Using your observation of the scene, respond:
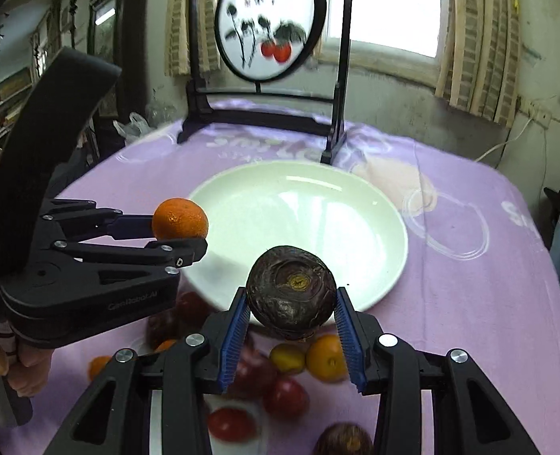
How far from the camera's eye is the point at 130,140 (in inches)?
41.01

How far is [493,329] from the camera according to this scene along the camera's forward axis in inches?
6.70

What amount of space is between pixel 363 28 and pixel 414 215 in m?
0.974

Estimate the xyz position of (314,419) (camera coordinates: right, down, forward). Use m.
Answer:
(0.024, 0.144, 0.142)

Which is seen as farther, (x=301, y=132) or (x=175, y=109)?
(x=175, y=109)

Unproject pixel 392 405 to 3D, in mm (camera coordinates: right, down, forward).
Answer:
(27, 44, 44)

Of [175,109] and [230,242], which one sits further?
[175,109]

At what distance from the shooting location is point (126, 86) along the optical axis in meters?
1.122

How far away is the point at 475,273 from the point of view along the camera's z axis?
226mm

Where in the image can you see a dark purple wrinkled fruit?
[291,291]

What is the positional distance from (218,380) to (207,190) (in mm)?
277

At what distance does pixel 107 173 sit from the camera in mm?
407

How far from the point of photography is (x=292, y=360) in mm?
161

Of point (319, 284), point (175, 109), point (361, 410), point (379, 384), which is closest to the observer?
point (379, 384)

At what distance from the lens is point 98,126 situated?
1367mm

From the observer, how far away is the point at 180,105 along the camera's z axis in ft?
4.239

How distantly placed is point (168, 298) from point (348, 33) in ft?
1.457

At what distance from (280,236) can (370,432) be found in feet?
0.723
